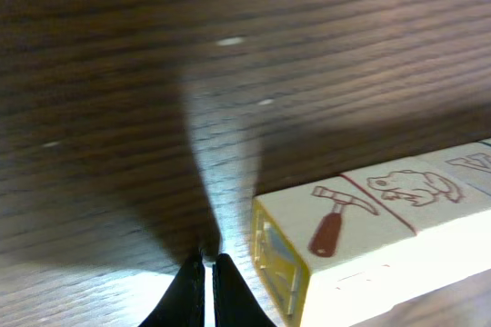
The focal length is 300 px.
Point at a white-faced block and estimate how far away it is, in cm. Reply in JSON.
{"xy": [332, 242], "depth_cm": 7.1}
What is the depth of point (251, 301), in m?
0.064
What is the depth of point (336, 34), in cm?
7.2
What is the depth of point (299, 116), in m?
0.080
